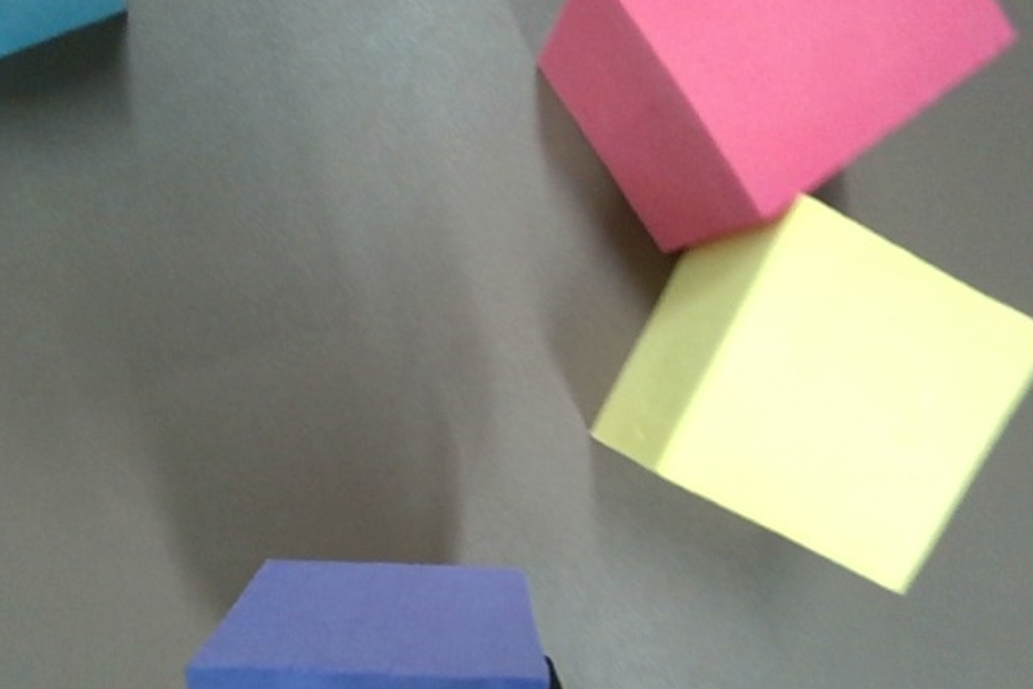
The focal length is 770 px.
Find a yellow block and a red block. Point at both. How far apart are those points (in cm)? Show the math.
Yellow block: pixel (814, 382), depth: about 15.5 cm
Red block: pixel (727, 76), depth: about 14.8 cm
Gap in the image plane: about 6.3 cm
Depth gap = 15.5 - 14.8 = 0.7 cm
Total distance = sqrt(gap in the image plane^2 + depth gap^2) = sqrt(6.3^2 + 0.7^2) = 6.3 cm
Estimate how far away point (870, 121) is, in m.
0.150
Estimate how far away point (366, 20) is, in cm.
19.9
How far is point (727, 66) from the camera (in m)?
0.148
